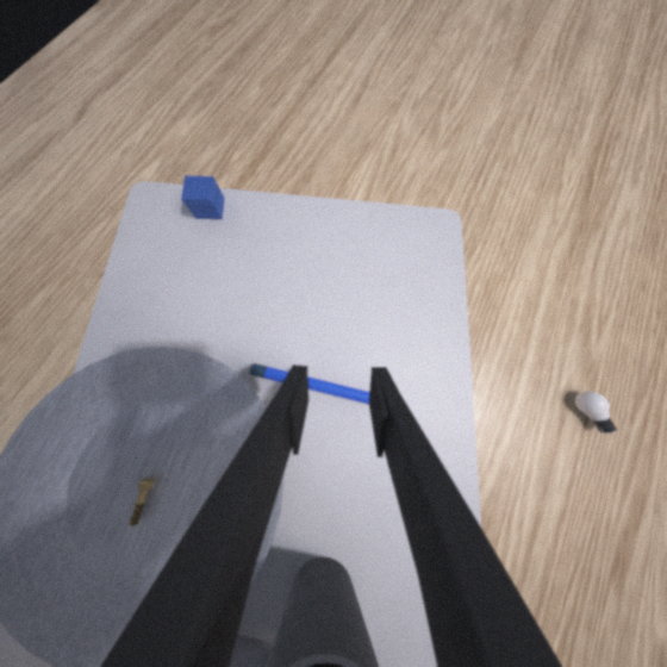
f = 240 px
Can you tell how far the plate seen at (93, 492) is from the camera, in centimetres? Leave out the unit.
18.3
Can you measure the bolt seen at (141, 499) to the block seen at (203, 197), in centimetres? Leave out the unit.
25.7
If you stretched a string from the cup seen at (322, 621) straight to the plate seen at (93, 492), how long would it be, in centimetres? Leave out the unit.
19.2
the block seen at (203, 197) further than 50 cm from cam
No.
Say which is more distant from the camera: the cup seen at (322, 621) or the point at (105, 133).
point at (105, 133)
